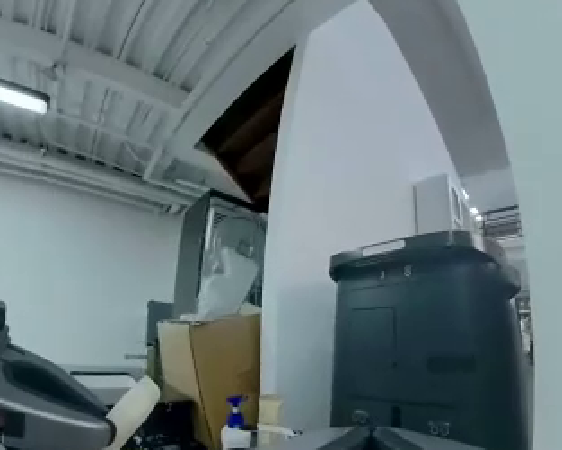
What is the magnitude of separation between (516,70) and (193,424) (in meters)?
1.215

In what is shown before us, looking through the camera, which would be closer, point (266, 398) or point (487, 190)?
point (266, 398)

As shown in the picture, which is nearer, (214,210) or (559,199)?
(559,199)

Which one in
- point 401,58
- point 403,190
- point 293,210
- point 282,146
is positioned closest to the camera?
point 293,210

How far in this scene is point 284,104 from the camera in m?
1.345

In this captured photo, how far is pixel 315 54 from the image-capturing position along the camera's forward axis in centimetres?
146.4

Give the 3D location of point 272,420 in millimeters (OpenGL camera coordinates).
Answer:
(-37, -342, -416)

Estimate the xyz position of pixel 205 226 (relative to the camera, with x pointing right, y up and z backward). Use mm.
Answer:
(-491, -4, -1866)

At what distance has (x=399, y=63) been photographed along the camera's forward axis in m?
2.416

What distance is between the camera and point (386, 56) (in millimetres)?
2229

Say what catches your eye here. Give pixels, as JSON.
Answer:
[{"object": "dish", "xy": [130, 413]}]

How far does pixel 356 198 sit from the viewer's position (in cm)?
137.7

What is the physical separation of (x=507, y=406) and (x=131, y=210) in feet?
13.800

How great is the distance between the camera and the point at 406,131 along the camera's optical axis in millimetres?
2095

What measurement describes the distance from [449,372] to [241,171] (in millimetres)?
2628

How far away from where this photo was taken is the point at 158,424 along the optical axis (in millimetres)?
741

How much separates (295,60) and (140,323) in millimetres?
3308

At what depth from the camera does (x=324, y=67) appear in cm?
149.3
